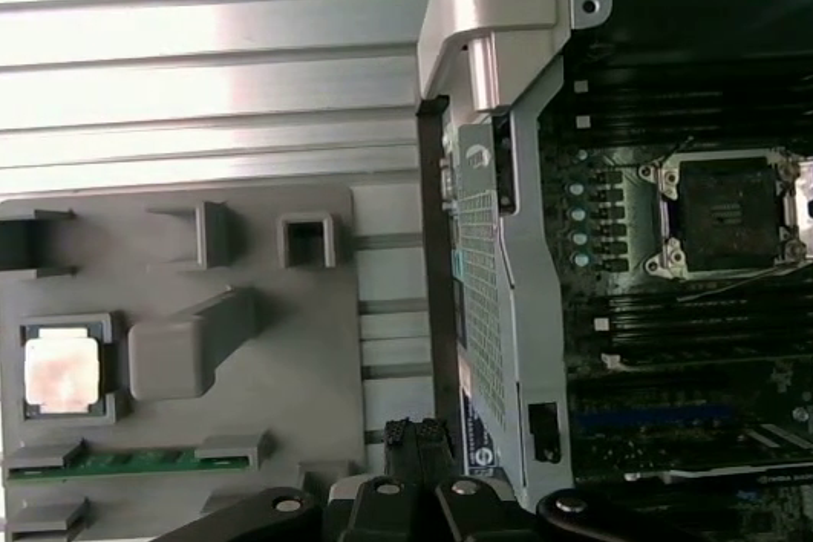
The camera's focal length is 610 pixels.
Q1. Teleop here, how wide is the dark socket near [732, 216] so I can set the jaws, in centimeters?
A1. 5.9 cm

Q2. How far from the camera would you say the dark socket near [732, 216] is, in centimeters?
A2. Looks like 35.5 cm.

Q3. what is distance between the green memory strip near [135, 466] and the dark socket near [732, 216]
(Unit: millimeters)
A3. 376 mm or so.

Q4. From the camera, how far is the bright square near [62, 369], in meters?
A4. 0.350 m, roughly.

